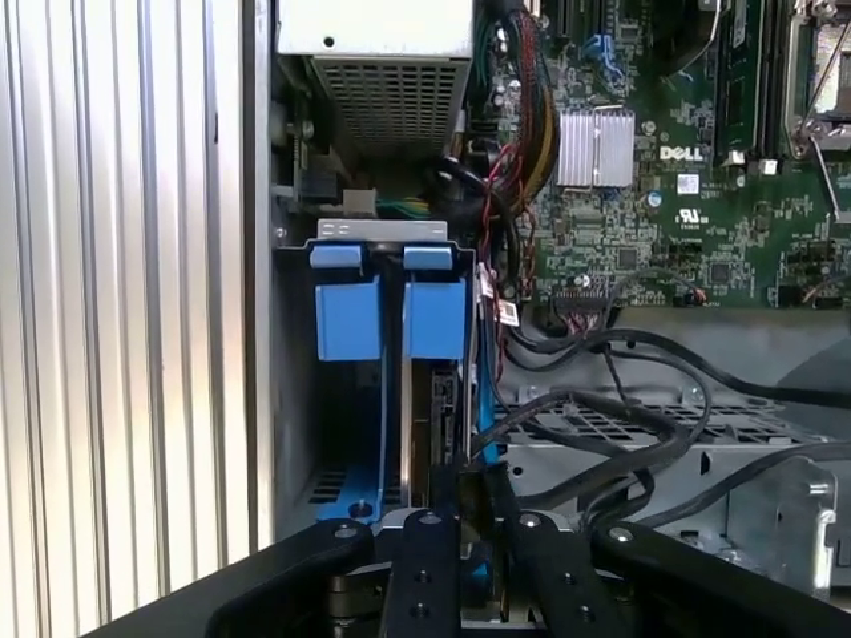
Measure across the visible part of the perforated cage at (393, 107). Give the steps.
Real size ≈ 4.9 cm
Edge pixels: (337, 107), (459, 107)
Apparent size = 459 − 337 = 122 px
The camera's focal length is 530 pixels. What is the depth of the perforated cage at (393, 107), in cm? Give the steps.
Depth = focal length × real size ÷ apparent size = 530 × 4.9 ÷ 122 = 21.3 cm
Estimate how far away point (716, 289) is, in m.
0.33
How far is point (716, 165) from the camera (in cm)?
31.5
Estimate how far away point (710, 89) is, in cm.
31.3
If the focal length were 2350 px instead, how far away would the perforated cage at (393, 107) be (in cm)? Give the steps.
Depth = focal length × real size ÷ apparent size = 2350 × 4.9 ÷ 122 = 94.4 cm
